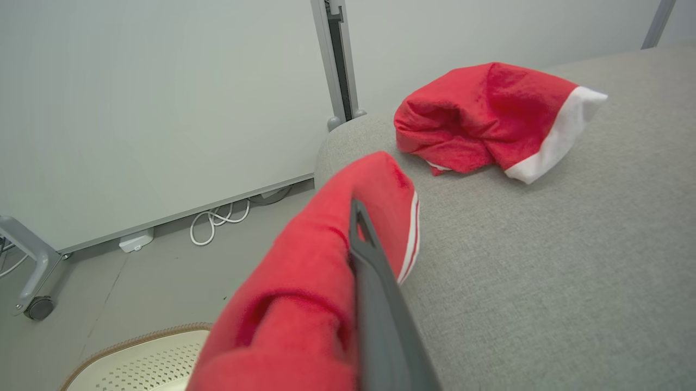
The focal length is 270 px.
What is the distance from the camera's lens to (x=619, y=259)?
0.193m

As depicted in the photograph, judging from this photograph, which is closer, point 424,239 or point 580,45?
point 424,239

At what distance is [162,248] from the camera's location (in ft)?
2.664

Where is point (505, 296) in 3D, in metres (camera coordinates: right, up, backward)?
(0.118, -0.077, -0.193)

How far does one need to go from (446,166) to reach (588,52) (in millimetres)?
962

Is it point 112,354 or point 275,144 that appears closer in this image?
point 112,354

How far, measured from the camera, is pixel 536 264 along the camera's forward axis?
0.204 m

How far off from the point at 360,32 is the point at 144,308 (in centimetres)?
87.6

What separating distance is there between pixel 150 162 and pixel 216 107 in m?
0.240

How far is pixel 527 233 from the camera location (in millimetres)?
223

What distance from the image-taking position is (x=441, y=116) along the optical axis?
10.65 inches

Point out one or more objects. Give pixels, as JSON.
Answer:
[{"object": "caster leg", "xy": [37, 306]}]

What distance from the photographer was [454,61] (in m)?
0.737

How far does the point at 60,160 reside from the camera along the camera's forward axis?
62.4 centimetres

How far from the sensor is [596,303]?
0.176 meters

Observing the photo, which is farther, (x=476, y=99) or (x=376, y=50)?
(x=376, y=50)

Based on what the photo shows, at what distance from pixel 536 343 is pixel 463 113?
0.195 metres

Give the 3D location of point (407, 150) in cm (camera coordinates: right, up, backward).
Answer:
(7.1, 4.9, -30.6)
